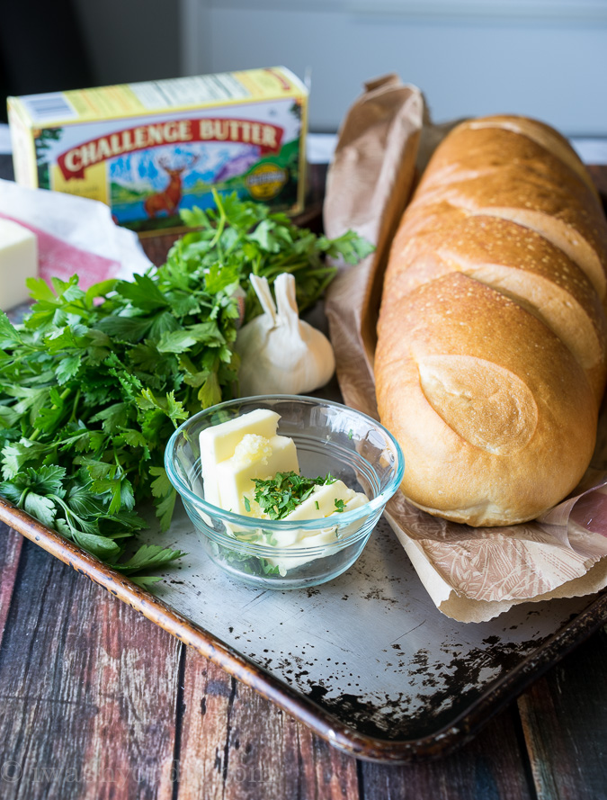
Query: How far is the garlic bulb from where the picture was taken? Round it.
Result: Approx. 48 cm.
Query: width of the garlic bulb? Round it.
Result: Approx. 5 cm.
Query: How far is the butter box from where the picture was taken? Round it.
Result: Approx. 60 cm.
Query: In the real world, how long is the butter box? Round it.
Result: Approx. 14 cm.
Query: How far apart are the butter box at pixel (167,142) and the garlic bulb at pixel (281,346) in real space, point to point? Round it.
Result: Approx. 17 cm.
